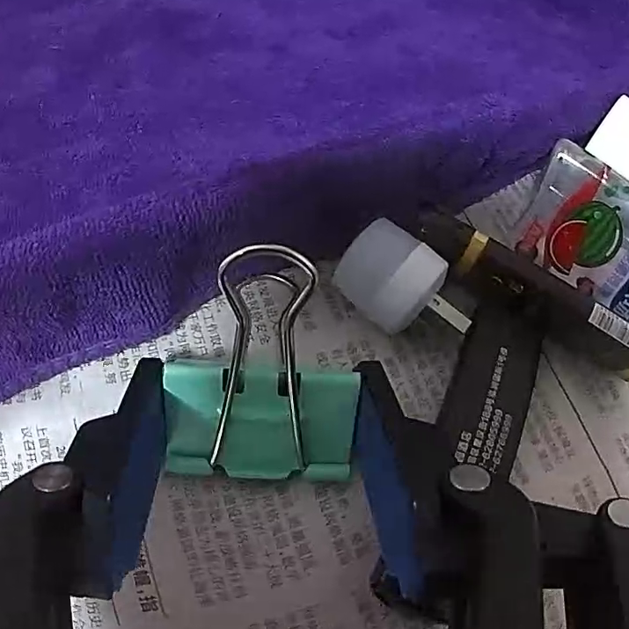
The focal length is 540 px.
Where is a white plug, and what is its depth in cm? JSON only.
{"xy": [391, 274], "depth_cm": 12.3}
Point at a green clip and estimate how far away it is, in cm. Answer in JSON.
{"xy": [255, 420], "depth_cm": 10.7}
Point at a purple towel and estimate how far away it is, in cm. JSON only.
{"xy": [179, 120], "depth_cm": 17.1}
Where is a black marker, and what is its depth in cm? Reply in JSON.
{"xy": [495, 383], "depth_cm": 11.6}
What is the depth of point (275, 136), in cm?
16.7
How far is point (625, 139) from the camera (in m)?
0.140
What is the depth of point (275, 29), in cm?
20.3
